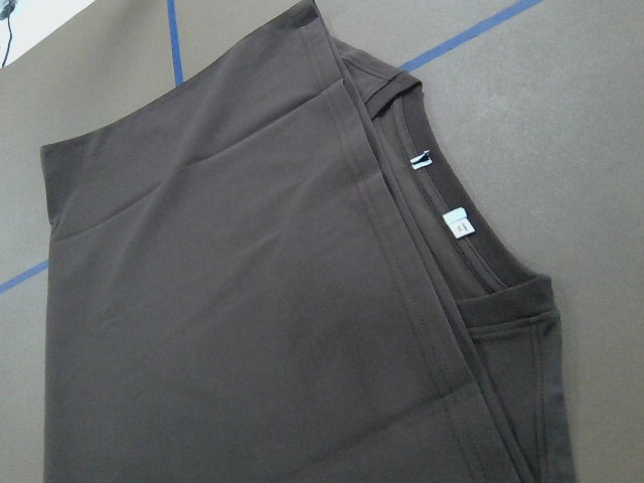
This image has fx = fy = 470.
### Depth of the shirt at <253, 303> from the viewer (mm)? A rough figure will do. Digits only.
331

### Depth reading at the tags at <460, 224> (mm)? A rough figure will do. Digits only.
285

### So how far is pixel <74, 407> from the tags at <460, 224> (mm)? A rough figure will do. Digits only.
324

